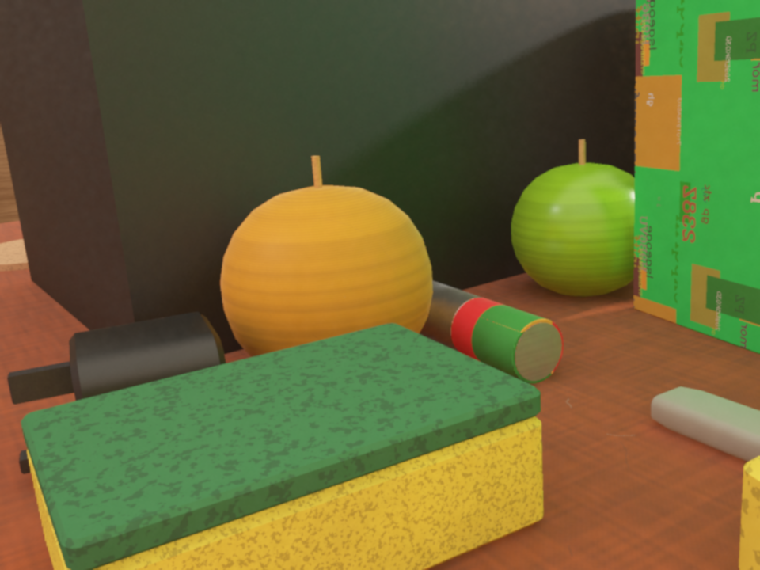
The camera depth at the sponge seen at [293, 461] is 5.7 inches.
The camera depth at the battery seen at [494, 333] is 10.0 inches.
The camera depth at the spot at [1, 71] is 15.5 inches.
The camera depth at the spot at [327, 526] is 5.8 inches.
The camera depth at the spot at [66, 226] is 13.4 inches.
